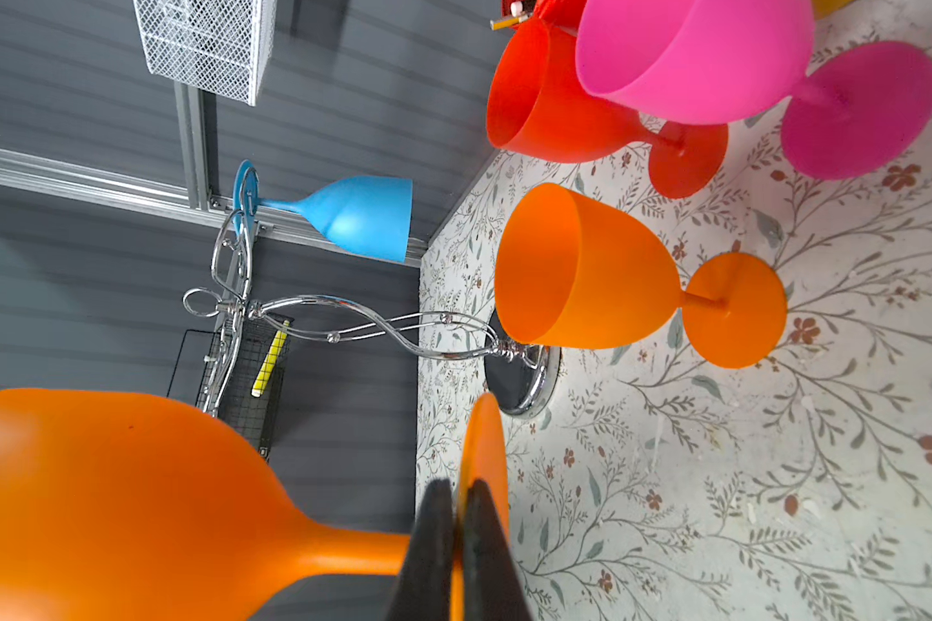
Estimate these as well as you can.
Prompt: Suppose the pink cup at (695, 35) and a cup placed at the exact middle of the image trade positions. Which way does the cup travel, left or right?
Response: right

Prompt: Suppose a robot drags the pink cup a little to the left. Relative to the image, is that toward the centre or away from the centre?
Response: toward the centre

